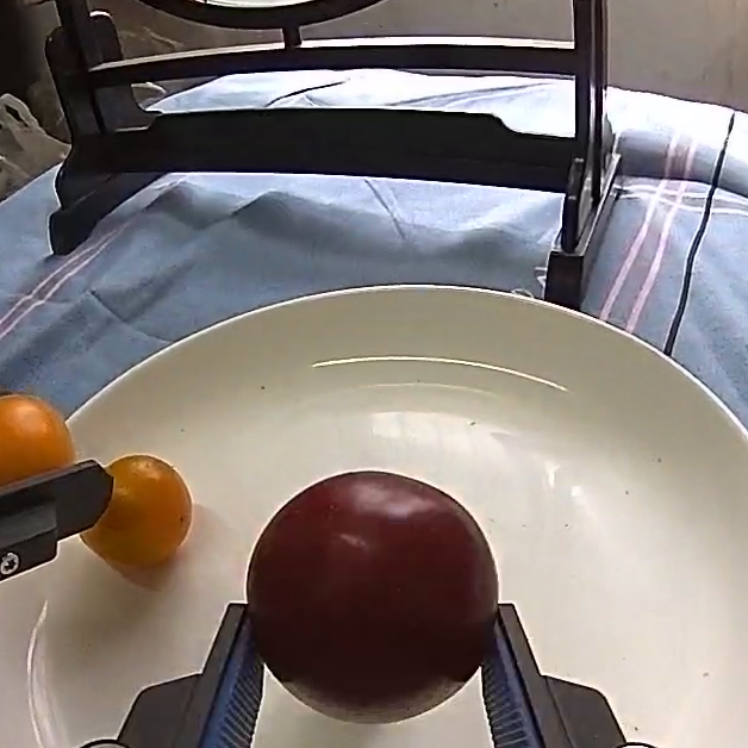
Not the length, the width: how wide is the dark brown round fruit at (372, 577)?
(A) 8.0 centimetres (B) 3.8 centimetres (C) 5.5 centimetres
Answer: (B) 3.8 centimetres
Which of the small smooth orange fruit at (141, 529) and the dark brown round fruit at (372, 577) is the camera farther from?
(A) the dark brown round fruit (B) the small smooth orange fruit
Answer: (B) the small smooth orange fruit
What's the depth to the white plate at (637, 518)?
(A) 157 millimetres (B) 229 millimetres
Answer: (B) 229 millimetres
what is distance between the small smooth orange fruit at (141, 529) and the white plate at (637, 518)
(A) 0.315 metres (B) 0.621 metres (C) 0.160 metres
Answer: (C) 0.160 metres
